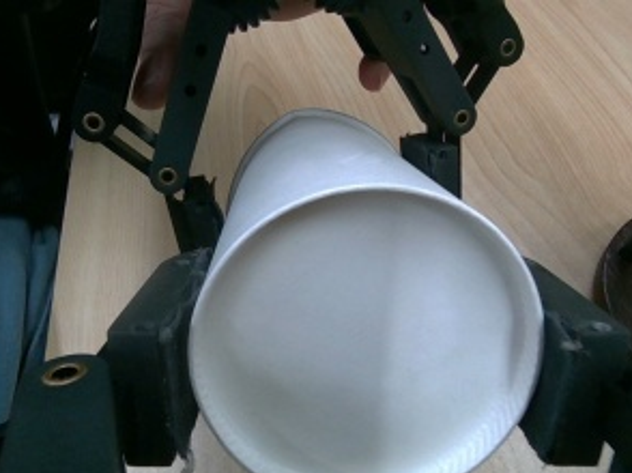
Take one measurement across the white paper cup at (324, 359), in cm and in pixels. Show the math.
Real size ≈ 5.3 cm
Edge pixels: (243, 462), (453, 198)
Apparent size = √((453 − 243)² + (462 − 198)²) = 337 px
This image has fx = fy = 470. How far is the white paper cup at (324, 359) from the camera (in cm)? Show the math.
Depth = focal length × real size / apparent size = 470 × 5.3 / 337 = 7.4 cm
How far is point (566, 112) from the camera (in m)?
0.255
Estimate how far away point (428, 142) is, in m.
0.147
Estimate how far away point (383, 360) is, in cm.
7.5
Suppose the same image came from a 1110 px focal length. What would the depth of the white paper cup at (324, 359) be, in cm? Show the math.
Depth = focal length × real size / apparent size = 1110 × 5.3 / 337 = 17.5 cm
